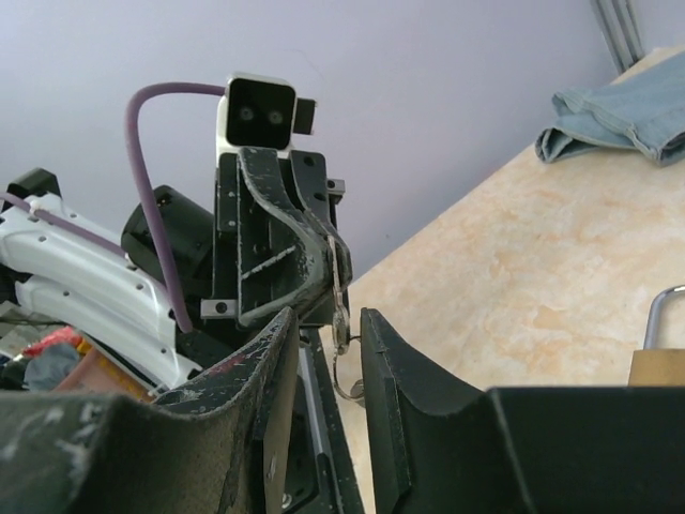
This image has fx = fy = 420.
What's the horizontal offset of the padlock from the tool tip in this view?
22.5cm right.

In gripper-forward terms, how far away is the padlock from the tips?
Roughly 4.9cm.

